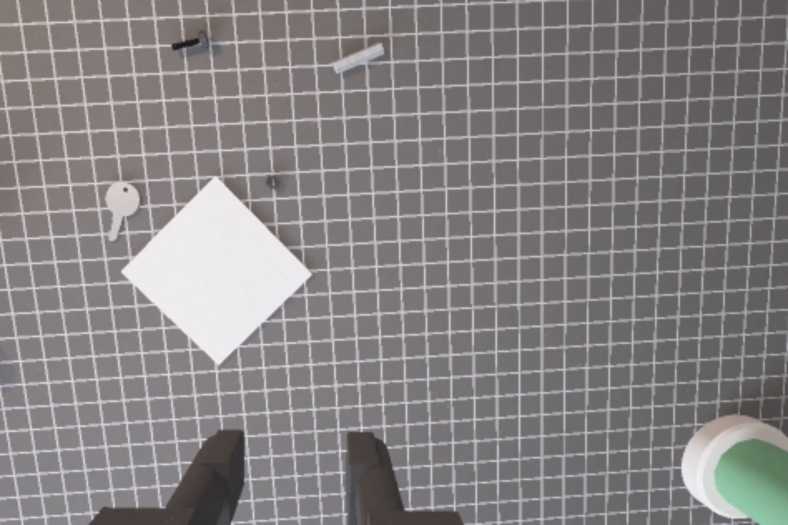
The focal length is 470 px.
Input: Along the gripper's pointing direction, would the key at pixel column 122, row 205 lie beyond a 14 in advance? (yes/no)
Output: No
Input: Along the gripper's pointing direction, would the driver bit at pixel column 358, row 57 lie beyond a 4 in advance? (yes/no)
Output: Yes
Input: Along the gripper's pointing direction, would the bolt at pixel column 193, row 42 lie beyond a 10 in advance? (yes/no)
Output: No
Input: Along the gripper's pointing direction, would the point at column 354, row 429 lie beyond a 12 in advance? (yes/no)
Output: No
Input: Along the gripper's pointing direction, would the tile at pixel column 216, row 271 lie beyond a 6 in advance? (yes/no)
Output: Yes
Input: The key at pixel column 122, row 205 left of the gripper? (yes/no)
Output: Yes
